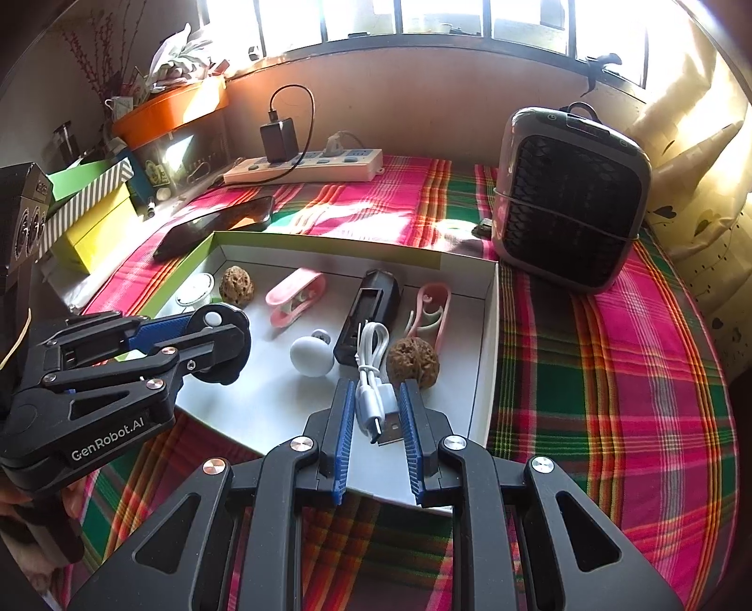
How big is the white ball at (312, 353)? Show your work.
Real span ≈ 2.5 cm
Opposite edges: (305, 336), (322, 376)
Apparent span = √((322 - 305)² + (376 - 336)²) = 43 px
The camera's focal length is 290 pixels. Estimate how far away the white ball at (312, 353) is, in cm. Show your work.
Depth = focal length · real span / apparent span = 290 · 2.5 / 43 = 16.9 cm
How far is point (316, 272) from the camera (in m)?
0.196
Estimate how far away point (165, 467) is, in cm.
12.8
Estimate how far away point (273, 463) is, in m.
0.067
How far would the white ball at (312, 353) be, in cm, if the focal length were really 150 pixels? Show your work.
Depth = focal length · real span / apparent span = 150 · 2.5 / 43 = 8.7 cm
